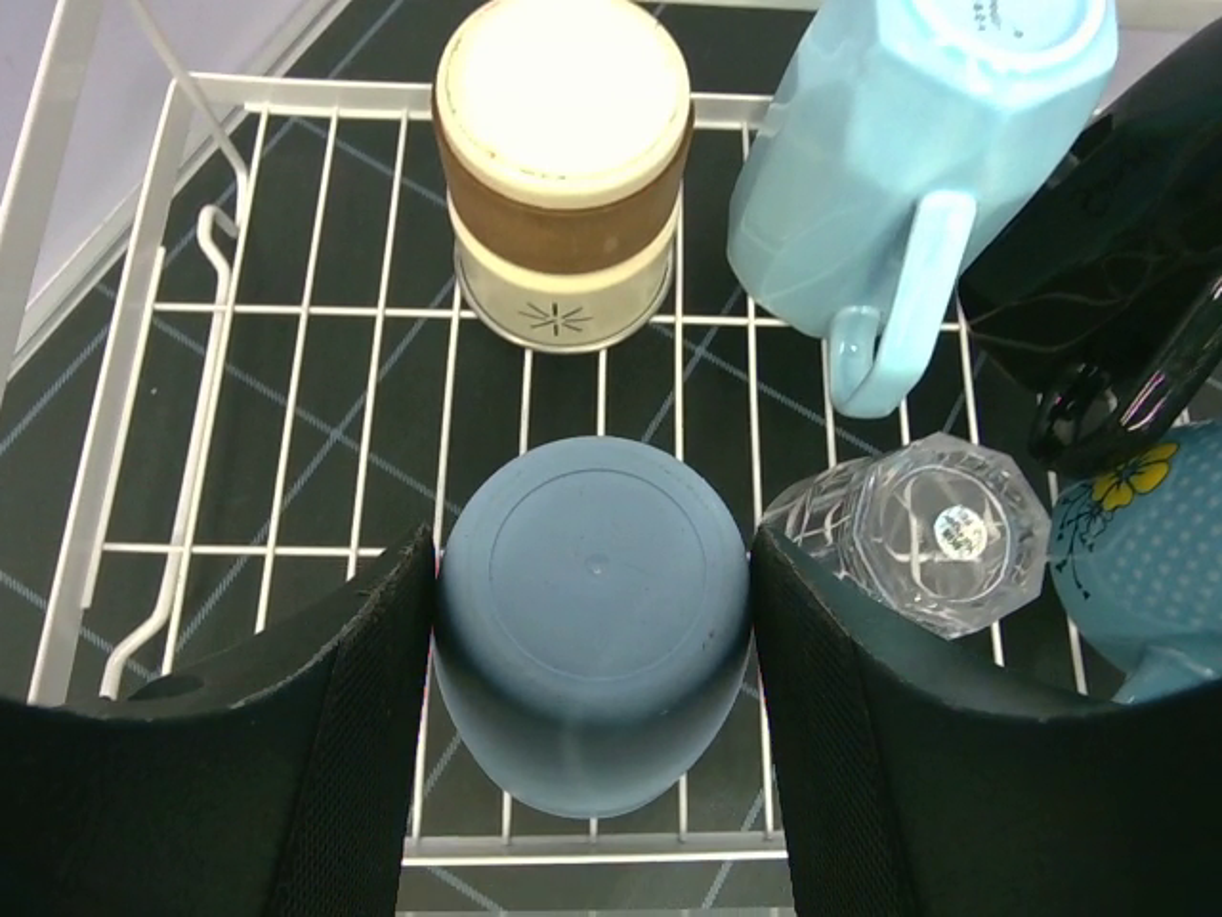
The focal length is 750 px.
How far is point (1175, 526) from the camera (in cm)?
20.0
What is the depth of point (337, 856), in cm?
8.7
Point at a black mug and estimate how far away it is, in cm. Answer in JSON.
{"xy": [1093, 300], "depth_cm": 22.3}
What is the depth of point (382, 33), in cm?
34.6
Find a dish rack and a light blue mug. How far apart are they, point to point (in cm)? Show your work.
Dish rack: pixel (197, 94), depth: about 27.2 cm
Light blue mug: pixel (923, 115), depth: about 17.4 cm
Difference across the image: about 23.1 cm
Depth difference = 27.2 - 17.4 = 9.8 cm
Total distance = sqrt(difference across the image^2 + depth difference^2) = sqrt(23.1^2 + 9.8^2) = 25.1 cm
